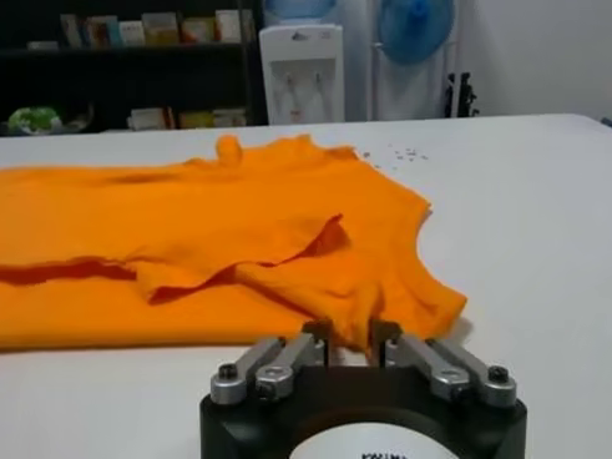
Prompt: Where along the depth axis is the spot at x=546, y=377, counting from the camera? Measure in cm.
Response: 19.7 cm.

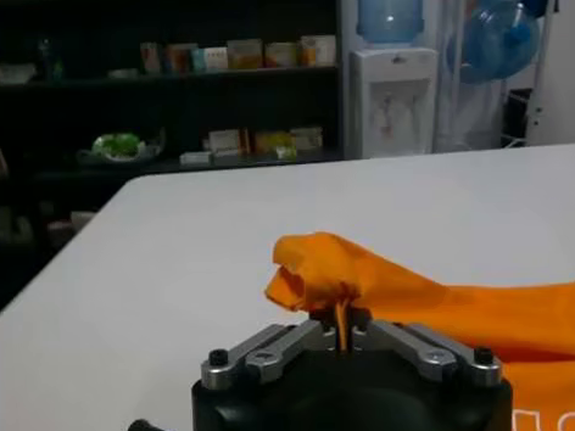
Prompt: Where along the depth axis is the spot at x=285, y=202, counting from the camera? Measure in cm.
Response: 52.8 cm.

